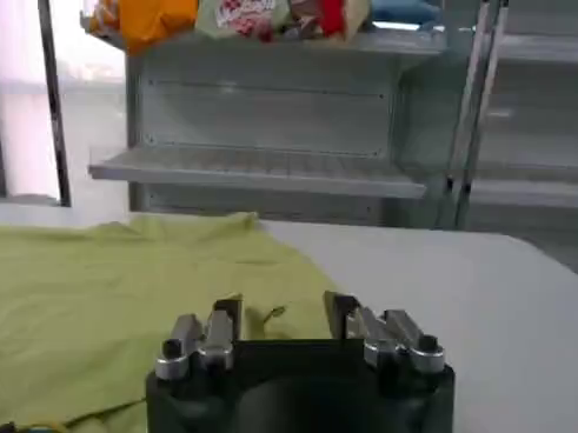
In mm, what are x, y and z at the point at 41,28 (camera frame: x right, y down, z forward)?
(-535, -406, 828)

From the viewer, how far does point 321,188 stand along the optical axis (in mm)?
1039

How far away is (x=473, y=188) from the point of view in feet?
3.38

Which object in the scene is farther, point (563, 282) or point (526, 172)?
point (526, 172)

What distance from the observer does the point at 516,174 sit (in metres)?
1.23

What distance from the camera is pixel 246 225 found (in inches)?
18.65

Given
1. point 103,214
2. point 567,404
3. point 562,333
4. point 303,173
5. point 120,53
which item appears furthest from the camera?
point 120,53

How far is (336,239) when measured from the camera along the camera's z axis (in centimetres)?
45.5

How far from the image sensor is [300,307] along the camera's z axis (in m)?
0.30

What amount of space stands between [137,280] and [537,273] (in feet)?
1.29

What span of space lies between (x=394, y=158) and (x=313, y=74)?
1.283 ft

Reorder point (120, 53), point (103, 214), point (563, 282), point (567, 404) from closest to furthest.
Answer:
point (567, 404), point (563, 282), point (103, 214), point (120, 53)

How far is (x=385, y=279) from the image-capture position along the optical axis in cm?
36.6

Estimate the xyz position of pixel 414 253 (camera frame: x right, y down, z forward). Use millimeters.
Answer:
(139, 41, 433)

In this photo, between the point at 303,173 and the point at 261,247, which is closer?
the point at 261,247

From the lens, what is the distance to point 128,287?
1.033 ft

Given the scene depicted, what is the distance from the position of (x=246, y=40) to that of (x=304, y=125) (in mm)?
449

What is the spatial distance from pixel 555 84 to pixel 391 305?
1312mm

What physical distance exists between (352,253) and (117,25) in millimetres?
846

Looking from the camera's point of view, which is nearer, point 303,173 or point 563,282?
point 563,282

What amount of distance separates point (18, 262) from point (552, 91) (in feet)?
4.95

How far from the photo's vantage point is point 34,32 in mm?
1470

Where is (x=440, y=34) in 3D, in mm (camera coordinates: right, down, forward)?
(374, -447, 973)
